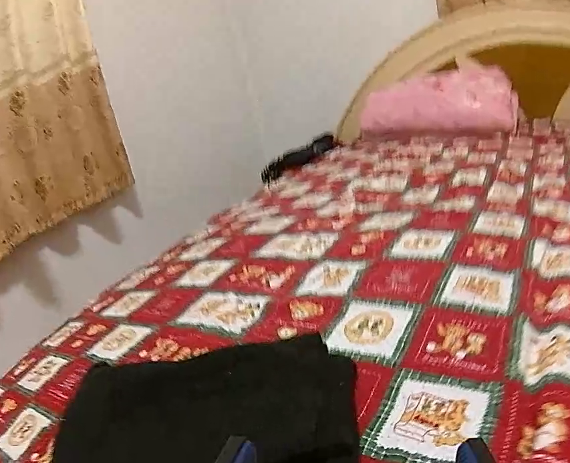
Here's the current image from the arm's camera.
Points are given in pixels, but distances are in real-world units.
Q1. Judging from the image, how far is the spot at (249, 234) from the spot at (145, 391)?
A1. 48 centimeters.

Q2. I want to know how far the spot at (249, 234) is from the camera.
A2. 79 centimeters.

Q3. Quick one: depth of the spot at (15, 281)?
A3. 123 centimeters.

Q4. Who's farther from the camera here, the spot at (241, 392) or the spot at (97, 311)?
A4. The spot at (97, 311).

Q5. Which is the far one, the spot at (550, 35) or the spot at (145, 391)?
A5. The spot at (550, 35).

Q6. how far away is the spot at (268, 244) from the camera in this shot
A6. 71 centimeters.

